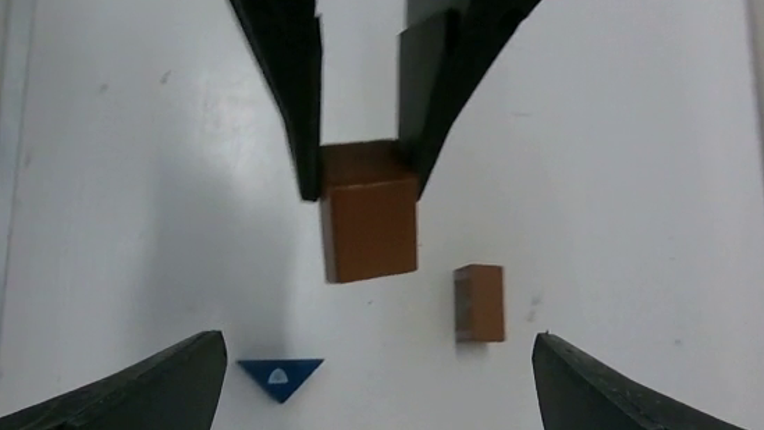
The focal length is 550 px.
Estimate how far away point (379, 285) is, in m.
0.421
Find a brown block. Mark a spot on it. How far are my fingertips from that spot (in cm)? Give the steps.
Where the fingertips would meet: at (376, 346), depth ≈ 14.9 cm
Brown block: at (368, 203), depth ≈ 18.0 cm
Ahead = object depth − fingertip depth = 18.0 − 14.9 = 3.1 cm
Right of the fingertips ≈ -0.4 cm
Down from the fingertips ≈ -4.3 cm
Straight-line distance = √(ahead² + right² + down²) = √(3.1² + (-0.4)² + (-4.3)²) = 5.3 cm
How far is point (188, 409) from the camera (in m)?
0.124
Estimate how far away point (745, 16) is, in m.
0.625
